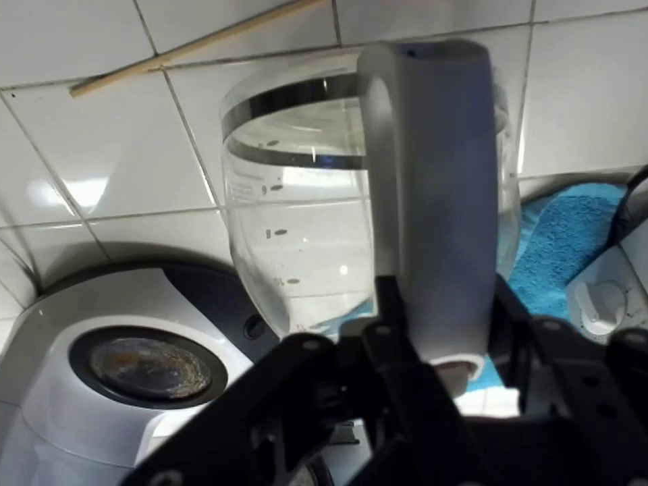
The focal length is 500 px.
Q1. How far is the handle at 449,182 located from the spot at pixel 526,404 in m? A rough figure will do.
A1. Approximately 0.06 meters.

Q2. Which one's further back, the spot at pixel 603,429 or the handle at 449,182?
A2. The handle at 449,182.

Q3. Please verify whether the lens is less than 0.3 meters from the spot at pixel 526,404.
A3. Yep.

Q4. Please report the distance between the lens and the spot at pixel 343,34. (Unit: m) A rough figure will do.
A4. Approximately 0.29 meters.

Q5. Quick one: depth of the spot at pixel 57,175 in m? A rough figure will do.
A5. Approximately 0.38 meters.

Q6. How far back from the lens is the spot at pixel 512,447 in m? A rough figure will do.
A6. Approximately 0.09 meters.

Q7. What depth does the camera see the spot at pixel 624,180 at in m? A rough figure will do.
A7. Approximately 0.35 meters.

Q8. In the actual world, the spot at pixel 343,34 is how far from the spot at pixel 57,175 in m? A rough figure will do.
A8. Approximately 0.24 meters.

